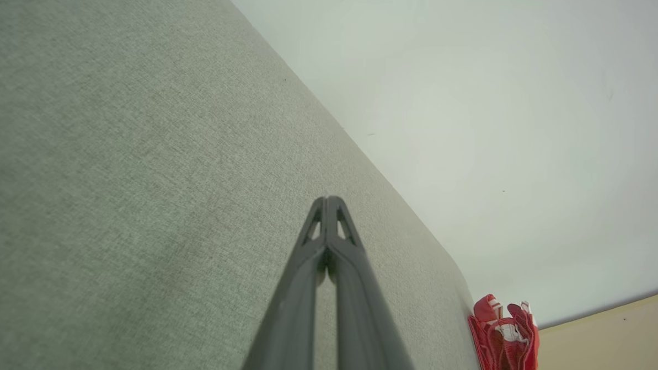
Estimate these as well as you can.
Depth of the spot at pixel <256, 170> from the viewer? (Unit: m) 0.208
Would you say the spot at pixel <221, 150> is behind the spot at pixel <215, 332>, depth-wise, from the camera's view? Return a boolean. True
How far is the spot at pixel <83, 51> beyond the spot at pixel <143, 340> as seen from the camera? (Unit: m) 0.029
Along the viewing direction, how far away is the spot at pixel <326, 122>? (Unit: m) 0.390
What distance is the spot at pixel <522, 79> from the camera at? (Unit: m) 0.584
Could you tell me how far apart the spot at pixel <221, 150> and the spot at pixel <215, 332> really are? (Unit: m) 0.115
